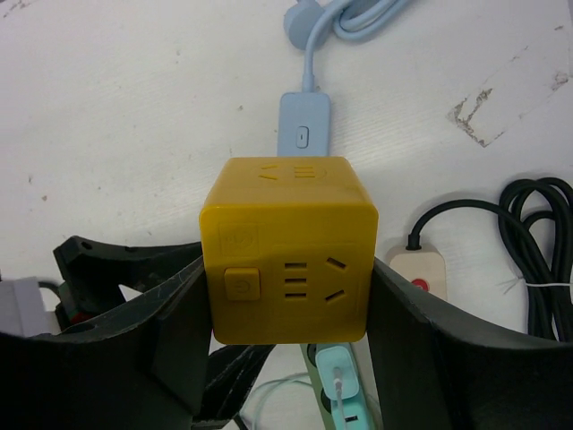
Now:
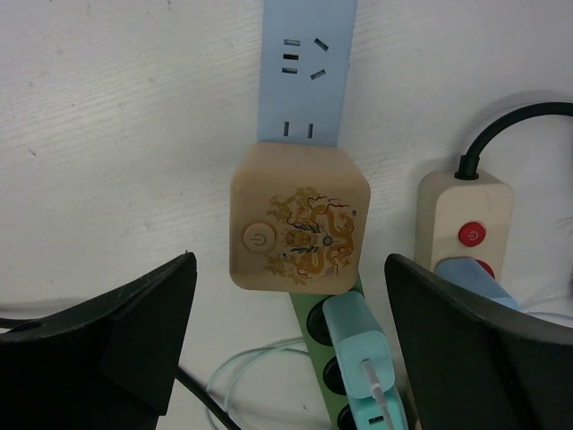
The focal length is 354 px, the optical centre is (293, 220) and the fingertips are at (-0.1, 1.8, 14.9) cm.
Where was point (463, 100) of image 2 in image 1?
[407, 199]
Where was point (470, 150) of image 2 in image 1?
[413, 230]
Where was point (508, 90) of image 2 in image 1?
[438, 192]
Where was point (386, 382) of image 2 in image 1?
[351, 387]
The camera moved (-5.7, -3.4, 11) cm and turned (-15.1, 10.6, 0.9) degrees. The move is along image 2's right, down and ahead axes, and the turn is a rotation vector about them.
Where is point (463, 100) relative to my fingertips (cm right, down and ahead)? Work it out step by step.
Match in image 1: (407, 199)
Lens distortion: small
With the camera's turn undone = (407, 199) rotated by (15.1, -10.6, -0.9) degrees = (341, 103)
Disparity in x = 341 - 463 = -122 px
Pixels from centre = 341 - 293 = 48 px
Depth = (focal length * move right - pixels from centre * move ahead) / disparity = (354 * (-5.7) - 48 * 11) / (-122) = (-2017.8 - 528) / (-122) = -2545.8 / (-122) = 20.9 cm
Right of the camera = (x - centre x) * depth / focal length = (463 - 293) * 20.9 / 354 = 10.0 cm
Down from the camera = (y - centre y) * depth / focal length = (100 - 220) * 20.9 / 354 = -7.1 cm
From the fingertips = (right, down, depth) - fingertips = (10.0, -7.1, 20.9) - (-0.1, 1.8, 14.9) = (10.1, -8.9, 6.0) cm
If I closed now, would that point be between the fingertips? no
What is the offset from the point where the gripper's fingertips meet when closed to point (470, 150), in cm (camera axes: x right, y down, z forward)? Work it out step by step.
Match in image 1: (413, 230)
Lens distortion: small
With the camera's turn undone = (413, 230) rotated by (15.1, -10.6, -0.9) degrees = (345, 135)
Disparity in x = 345 - 470 = -125 px
Pixels from centre = 345 - 293 = 52 px
Depth = (focal length * move right - pixels from centre * move ahead) / disparity = (354 * (-5.7) - 52 * 11) / (-125) = (-2017.8 - 572) / (-125) = -2589.8 / (-125) = 20.7 cm
Right of the camera ≈ 10.5 cm
Down from the camera ≈ -4.2 cm
From the fingertips = (right, down, depth) - fingertips = (10.5, -4.2, 20.7) - (-0.1, 1.8, 14.9) = (10.6, -6.0, 5.8) cm
If I closed now, would that point be between the fingertips? no
